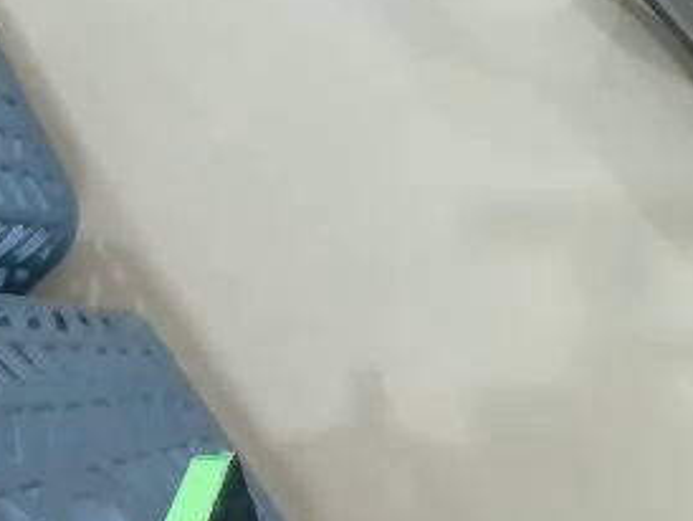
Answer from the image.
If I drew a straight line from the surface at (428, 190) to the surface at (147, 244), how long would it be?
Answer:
Close to 0.089 metres.
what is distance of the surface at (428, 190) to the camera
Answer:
The depth is 0.253 metres.
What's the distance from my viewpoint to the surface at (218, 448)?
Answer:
About 0.258 metres.
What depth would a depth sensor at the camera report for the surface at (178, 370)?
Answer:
The depth is 0.272 metres.
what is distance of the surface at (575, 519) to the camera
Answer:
0.238 metres, roughly.
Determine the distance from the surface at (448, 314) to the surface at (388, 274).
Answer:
0.020 metres
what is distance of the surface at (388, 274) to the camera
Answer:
It's about 0.256 metres away.
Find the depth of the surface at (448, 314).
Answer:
0.250 metres, roughly.
